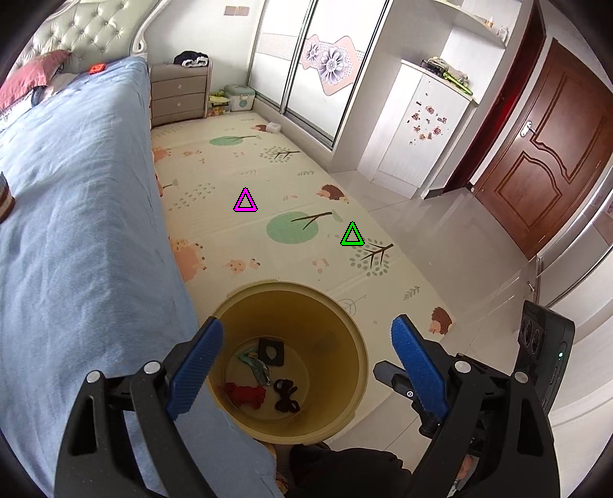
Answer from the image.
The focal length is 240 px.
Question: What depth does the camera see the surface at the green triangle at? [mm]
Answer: 978 mm.

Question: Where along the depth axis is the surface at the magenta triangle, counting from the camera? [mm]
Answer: 937 mm.

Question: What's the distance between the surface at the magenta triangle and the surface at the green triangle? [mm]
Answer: 466 mm.

